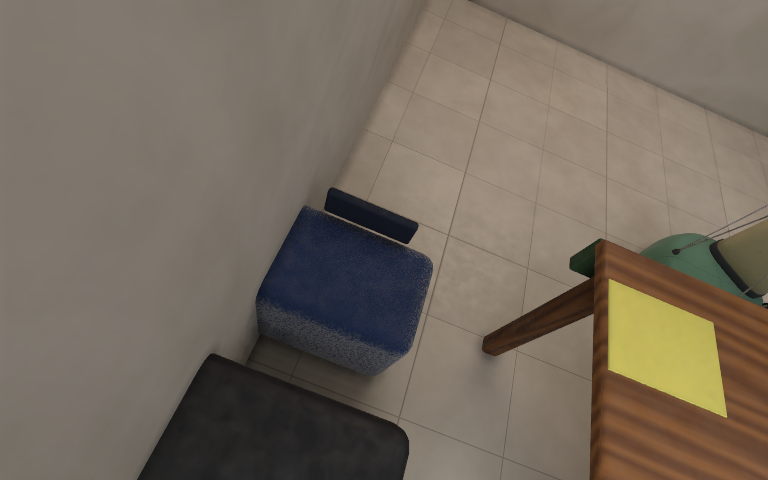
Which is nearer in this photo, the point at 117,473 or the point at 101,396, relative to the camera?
the point at 101,396

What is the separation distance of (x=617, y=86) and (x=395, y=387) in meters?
2.604

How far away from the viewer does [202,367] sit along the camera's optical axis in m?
0.788

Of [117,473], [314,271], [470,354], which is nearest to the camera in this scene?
[117,473]

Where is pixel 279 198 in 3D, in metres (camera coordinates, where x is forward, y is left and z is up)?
(0.864, 0.229, 0.091)

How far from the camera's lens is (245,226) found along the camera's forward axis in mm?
702

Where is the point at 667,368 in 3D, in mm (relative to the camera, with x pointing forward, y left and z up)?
(847, -608, -276)

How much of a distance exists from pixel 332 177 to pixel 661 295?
115.0cm

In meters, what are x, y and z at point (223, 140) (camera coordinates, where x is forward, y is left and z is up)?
(0.474, 0.193, 0.119)

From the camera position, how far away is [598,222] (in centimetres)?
206.8

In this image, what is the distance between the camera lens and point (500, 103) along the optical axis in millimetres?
2331

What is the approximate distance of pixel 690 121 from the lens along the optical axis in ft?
9.058

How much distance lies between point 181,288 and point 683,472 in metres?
0.949

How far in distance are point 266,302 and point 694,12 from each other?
3072mm

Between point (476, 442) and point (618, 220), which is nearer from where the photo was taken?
point (476, 442)

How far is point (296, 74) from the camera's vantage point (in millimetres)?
639

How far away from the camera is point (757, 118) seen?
9.310 feet

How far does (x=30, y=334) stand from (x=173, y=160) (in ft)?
0.599

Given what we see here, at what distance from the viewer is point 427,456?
134.0 cm

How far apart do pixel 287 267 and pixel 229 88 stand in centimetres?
70.0

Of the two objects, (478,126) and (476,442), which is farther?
(478,126)

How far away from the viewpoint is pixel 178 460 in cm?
70.7

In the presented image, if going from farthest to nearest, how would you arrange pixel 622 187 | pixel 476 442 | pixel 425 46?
1. pixel 425 46
2. pixel 622 187
3. pixel 476 442
